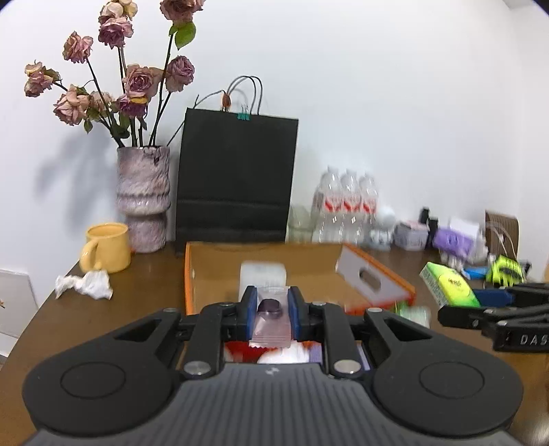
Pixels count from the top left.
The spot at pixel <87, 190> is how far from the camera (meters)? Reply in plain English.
The camera is 0.559m from the spot at pixel <87, 190>.
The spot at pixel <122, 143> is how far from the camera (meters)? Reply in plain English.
The camera is 0.461m from the spot at pixel <122, 143>.
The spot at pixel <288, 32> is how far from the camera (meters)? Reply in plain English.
The camera is 0.553m from the spot at pixel <288, 32>.
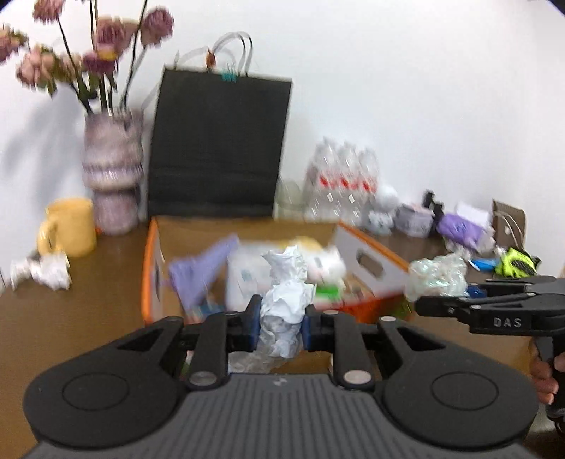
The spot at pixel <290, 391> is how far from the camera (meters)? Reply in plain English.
The camera is 0.055m from the spot at pixel <290, 391>.
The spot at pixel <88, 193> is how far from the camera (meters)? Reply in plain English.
The camera is 0.497m from the spot at pixel <88, 193>.
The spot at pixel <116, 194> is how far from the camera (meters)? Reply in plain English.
The camera is 0.436m from the spot at pixel <116, 194>.
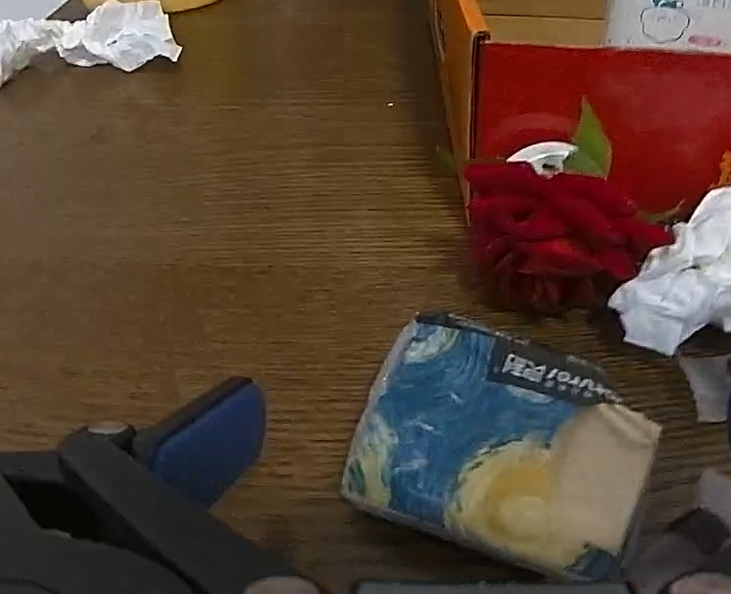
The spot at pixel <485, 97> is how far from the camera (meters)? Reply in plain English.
The camera is 0.213m from the spot at pixel <485, 97>.
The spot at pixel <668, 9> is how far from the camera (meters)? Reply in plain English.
The camera is 0.266m from the spot at pixel <668, 9>.
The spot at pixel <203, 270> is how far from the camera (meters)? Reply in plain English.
The camera is 0.242m from the spot at pixel <203, 270>.
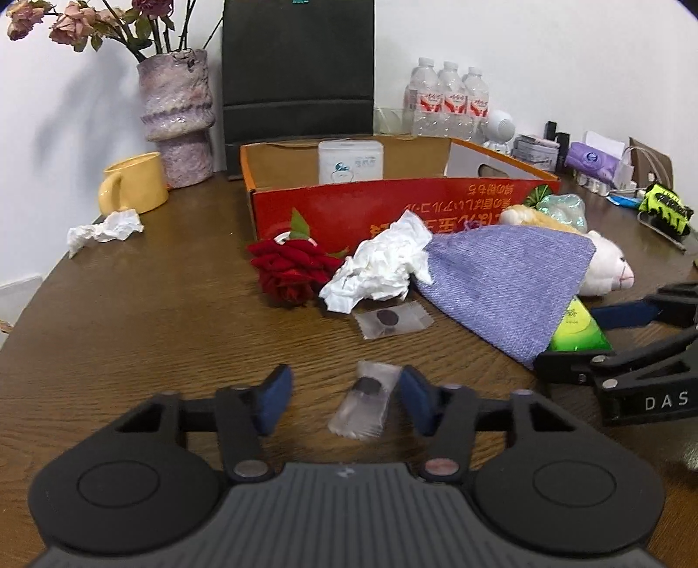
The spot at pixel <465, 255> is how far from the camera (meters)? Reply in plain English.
The camera is 0.226m from the spot at pixel <465, 255>.
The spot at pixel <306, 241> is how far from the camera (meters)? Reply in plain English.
The camera is 0.196m from the spot at pixel <306, 241>.
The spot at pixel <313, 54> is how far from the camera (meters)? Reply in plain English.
The camera is 0.428m from the spot at pixel <313, 54>.
